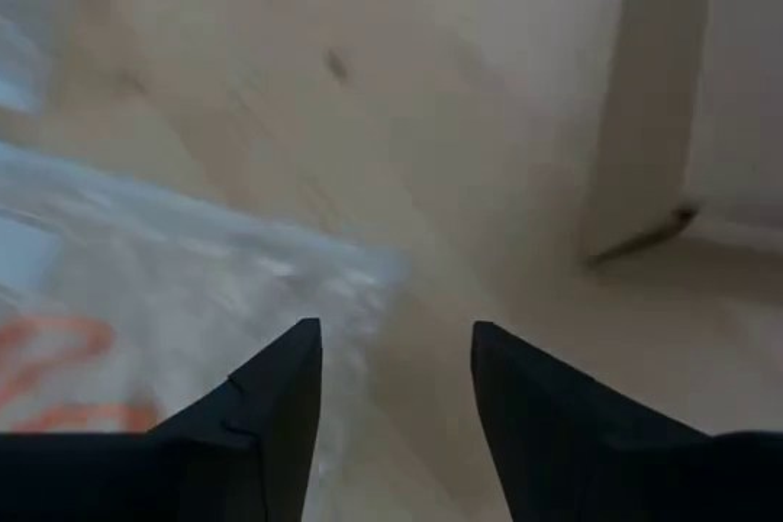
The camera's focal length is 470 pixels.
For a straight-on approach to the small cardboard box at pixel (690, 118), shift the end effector 5.1 cm to the right and 5.1 cm up.
